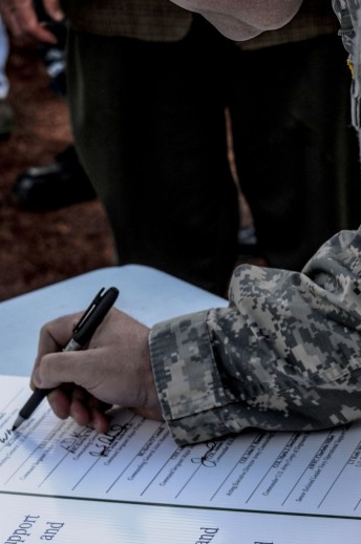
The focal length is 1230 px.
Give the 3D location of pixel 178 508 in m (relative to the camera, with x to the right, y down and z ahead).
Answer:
(0.00, 0.22, 1.13)

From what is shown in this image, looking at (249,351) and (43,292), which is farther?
(43,292)

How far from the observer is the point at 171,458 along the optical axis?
1218 mm

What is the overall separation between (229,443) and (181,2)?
1.51 ft

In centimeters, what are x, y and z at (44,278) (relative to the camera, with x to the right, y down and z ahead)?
(-38, 2, 342)

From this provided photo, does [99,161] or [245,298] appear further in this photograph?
[99,161]

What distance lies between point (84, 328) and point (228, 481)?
240 mm

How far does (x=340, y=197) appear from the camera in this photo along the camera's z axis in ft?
6.87

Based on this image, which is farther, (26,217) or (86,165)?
(26,217)

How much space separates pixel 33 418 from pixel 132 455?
13 cm

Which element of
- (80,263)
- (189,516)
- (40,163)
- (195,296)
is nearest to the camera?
(189,516)

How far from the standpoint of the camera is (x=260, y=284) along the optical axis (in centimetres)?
125

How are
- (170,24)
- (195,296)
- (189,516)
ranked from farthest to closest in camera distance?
(170,24) > (195,296) > (189,516)

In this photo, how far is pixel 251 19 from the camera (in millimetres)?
997

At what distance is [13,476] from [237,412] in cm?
23

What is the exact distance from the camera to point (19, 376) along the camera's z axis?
1.38 metres

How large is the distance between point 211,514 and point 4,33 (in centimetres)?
347

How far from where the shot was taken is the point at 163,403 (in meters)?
1.24

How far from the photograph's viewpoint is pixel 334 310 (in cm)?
117

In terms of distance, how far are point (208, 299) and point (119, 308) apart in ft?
0.36

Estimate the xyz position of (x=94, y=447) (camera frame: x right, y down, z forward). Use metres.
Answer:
(-0.09, 0.18, 1.24)

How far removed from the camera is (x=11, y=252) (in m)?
3.57

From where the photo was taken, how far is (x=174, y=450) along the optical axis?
1234mm
